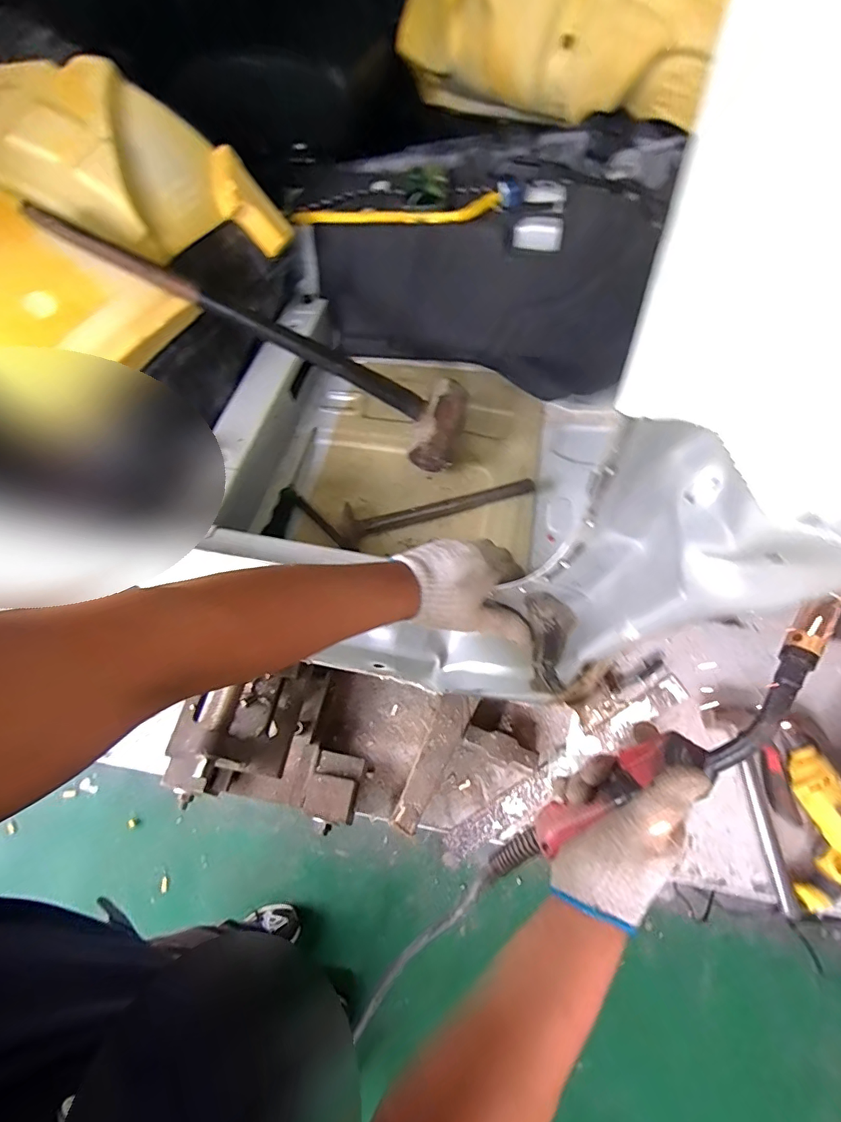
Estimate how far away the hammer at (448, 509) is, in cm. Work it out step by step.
Opposite edges: (342, 523), (533, 493)
Actual span across the view ≈ 30.8 cm
Apparent span = √((533 - 342)² + (523 - 493)²) = 193 px
Focal length ≈ 480 px
Depth = focal length × actual span / apparent span = 480 × 30.8 / 193 = 76.6 cm
